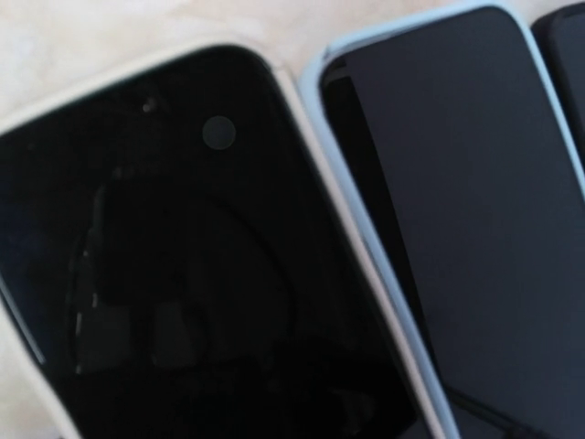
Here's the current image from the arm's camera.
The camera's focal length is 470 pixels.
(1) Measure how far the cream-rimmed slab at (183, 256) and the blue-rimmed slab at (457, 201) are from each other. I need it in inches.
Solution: 2.7 inches
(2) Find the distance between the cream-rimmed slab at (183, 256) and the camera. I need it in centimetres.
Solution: 9.4 centimetres
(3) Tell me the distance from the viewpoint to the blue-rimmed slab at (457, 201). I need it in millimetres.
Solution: 116 millimetres
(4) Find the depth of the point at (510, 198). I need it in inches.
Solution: 4.8 inches
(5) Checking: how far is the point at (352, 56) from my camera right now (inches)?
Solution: 4.4 inches
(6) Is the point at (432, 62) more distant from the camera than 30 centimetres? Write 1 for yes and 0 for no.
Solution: 0
